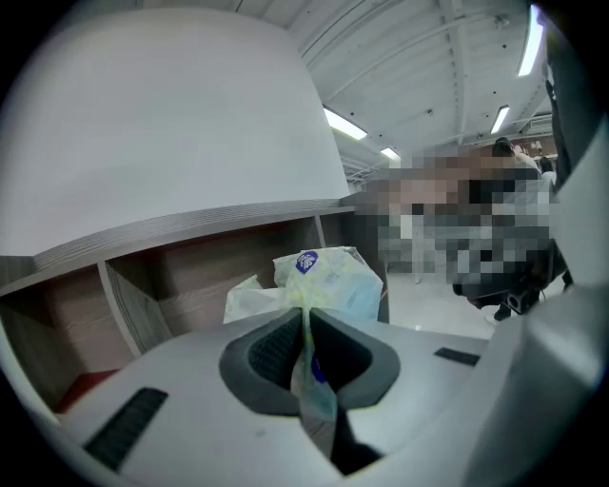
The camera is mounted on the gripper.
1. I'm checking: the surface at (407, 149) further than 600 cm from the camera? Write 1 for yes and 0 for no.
0
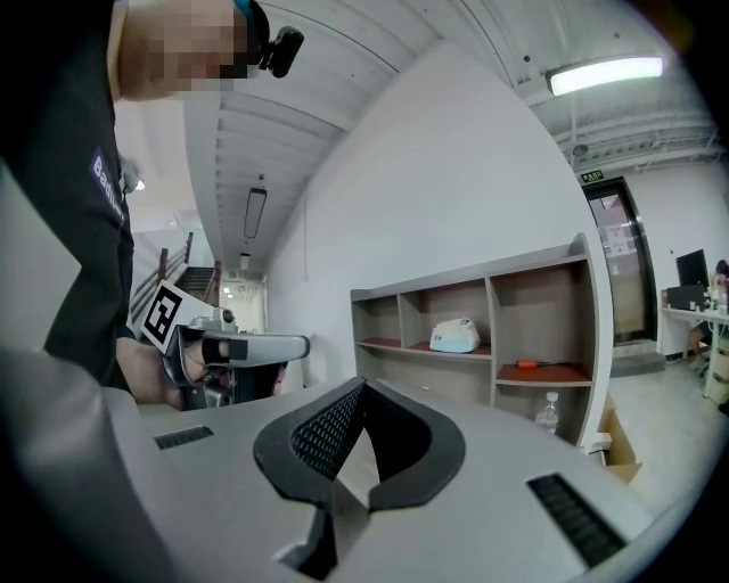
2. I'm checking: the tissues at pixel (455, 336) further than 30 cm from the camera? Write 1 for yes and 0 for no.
1
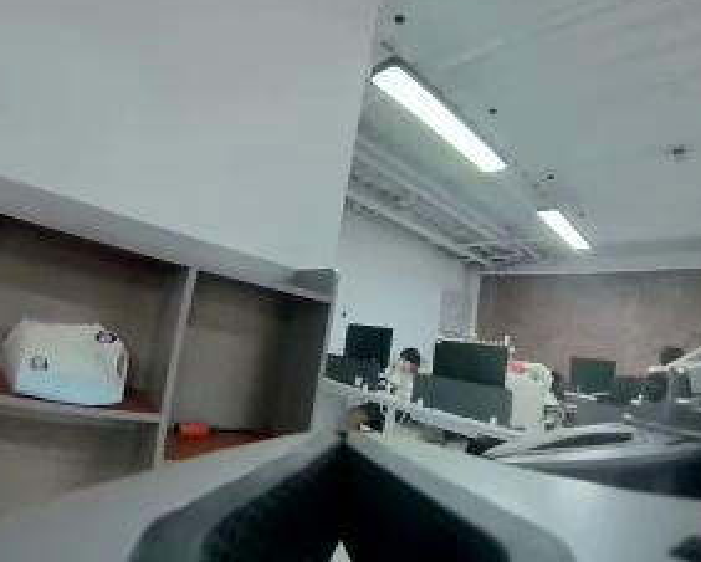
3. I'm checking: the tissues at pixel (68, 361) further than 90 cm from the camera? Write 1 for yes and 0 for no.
0
